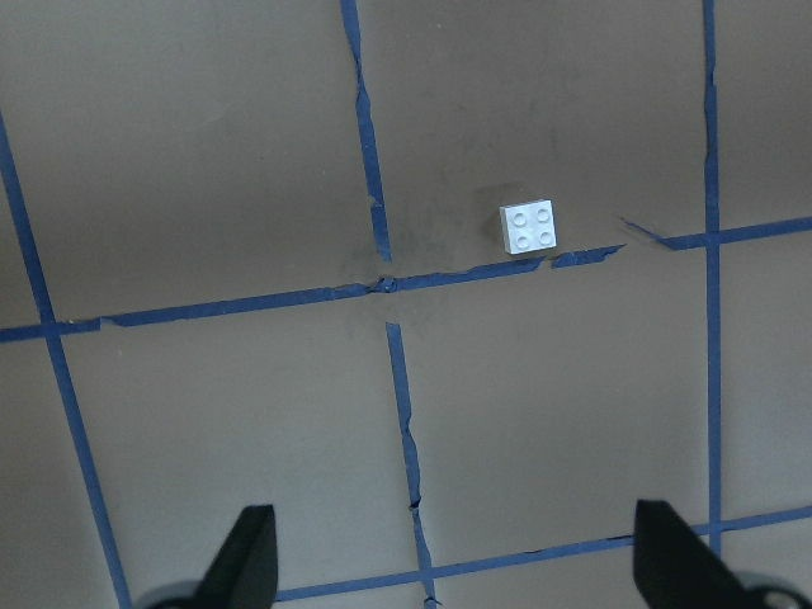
Could you tell me the side and height adjustment to line the gripper up with the block in cm? A rough figure will do. Write numbers in words. Seven centimetres to the right / nine centimetres up.
Give the along-axis distance from the fingertip plane to the block. Measure in cm. A rough figure will do. Write numbers in words. Twenty-five centimetres.
